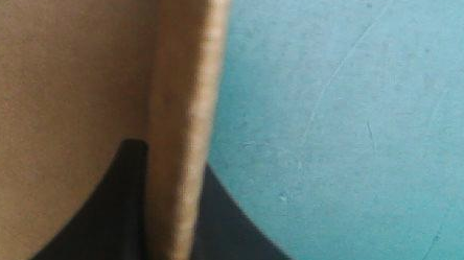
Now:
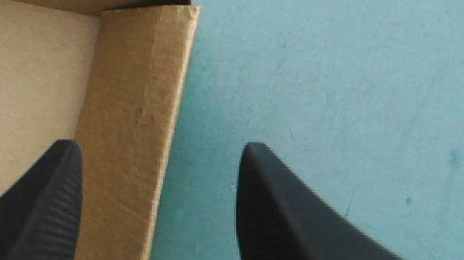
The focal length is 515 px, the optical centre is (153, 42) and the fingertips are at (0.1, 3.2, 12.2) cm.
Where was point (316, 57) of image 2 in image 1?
[414, 23]
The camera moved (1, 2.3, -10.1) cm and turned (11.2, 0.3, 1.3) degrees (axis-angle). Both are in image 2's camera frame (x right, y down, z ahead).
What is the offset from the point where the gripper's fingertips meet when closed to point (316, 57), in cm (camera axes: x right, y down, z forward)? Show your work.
Same point in image 1: (414, 23)
Lens distortion: small
Without the rotation = (414, 23) rotated by (-11.2, -0.3, -1.3) degrees = (414, 118)
Shift in x = 414 − 316 = 98 px
Pixels from centre = 414 − 153 = 261 px
Depth = (focal length × move right − pixels from centre × move ahead) ÷ shift = (515 × 1 − 261 × (-10.1)) ÷ 98 = (515 − (-2636.1)) ÷ 98 = 3151.1 ÷ 98 = 32.2 cm
Right of the camera = (x − centre x) × depth ÷ focal length = (316 − 153) × 32.2 ÷ 515 = 10.2 cm
Down from the camera = (y − centre y) × depth ÷ focal length = (57 − 42) × 32.2 ÷ 515 = 0.9 cm
Offset = (right, down, depth) − fingertips = (10.2, 0.9, 32.2) − (0.1, 3.2, 12.2) = (10.1, -2.3, 20.0) cm
Between the fingers? no
